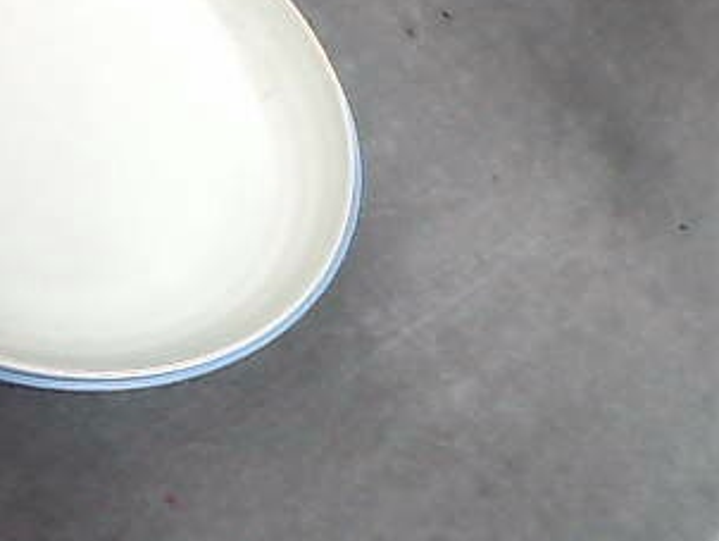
Which has more distance from the camera: the spot at pixel (670, 194) or the spot at pixel (67, 470)?
Answer: The spot at pixel (670, 194)
i need the depth for the spot at pixel (74, 60)
Answer: About 423 mm
What's the distance from my viewpoint to the spot at pixel (532, 504)?
Answer: About 409 mm
the depth at the spot at pixel (234, 132)?
Answer: About 434 mm
Let me know the depth of the spot at pixel (632, 444).
Answer: About 439 mm
